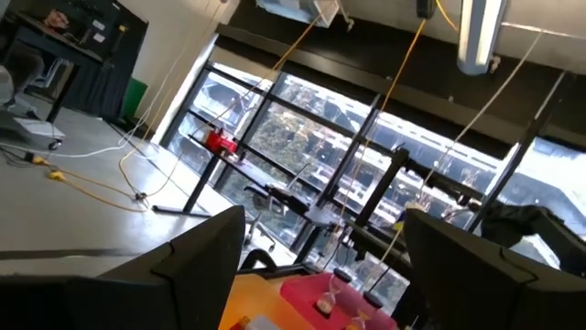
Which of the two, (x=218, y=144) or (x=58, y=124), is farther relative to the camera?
(x=58, y=124)

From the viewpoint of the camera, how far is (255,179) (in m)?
2.332

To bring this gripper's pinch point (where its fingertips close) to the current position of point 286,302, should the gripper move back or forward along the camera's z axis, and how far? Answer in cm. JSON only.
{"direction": "forward", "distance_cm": 36.6}

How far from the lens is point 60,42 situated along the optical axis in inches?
95.44

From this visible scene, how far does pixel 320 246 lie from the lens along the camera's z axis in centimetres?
241.4

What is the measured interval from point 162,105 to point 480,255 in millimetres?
5414

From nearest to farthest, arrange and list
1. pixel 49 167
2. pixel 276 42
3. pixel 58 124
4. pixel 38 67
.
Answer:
pixel 49 167 < pixel 38 67 < pixel 58 124 < pixel 276 42

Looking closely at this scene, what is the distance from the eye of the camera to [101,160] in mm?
3094

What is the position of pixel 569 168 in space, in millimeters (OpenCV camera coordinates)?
(2621, 2, 2812)

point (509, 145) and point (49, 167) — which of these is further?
point (509, 145)

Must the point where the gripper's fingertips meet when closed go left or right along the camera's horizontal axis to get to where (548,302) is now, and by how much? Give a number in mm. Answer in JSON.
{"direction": "right", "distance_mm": 34}

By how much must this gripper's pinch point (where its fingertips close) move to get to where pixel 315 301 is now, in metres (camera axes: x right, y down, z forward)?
(0.032, 0.264, 0.520)

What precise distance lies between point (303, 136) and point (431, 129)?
61.22 inches

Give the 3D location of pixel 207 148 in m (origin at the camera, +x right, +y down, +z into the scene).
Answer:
(-0.785, -0.177, 2.636)

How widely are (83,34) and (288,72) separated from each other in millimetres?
2395

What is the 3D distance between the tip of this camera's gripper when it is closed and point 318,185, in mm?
3623

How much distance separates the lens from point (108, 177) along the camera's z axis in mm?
2838

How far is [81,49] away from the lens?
255.7 centimetres

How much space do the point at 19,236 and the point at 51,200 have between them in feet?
1.671

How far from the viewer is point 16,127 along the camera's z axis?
2524mm

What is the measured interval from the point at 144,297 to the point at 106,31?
10.971ft

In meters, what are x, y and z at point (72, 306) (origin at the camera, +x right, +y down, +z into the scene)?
(-0.028, 0.017, 0.036)

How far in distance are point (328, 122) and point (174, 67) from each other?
2867 millimetres

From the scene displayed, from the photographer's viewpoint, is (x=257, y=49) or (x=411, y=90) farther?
(x=257, y=49)

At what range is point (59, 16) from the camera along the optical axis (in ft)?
8.030

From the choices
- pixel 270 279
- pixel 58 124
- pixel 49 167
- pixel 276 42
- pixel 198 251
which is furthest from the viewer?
pixel 276 42

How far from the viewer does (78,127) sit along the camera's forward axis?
12.019ft
